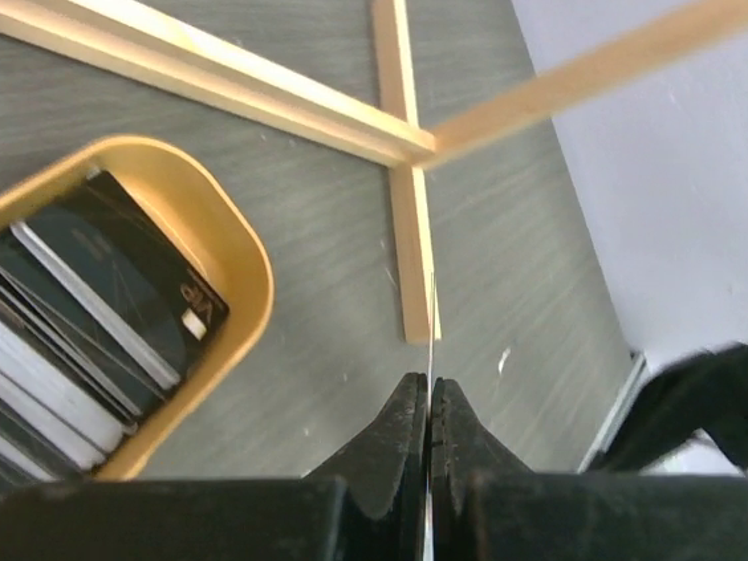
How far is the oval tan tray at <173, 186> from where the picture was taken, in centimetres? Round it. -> The oval tan tray at <173, 186> sits about 26 centimeters away.
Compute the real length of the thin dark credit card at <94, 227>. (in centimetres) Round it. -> It's 8 centimeters long.
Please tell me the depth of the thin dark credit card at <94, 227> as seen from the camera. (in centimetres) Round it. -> Around 23 centimeters.
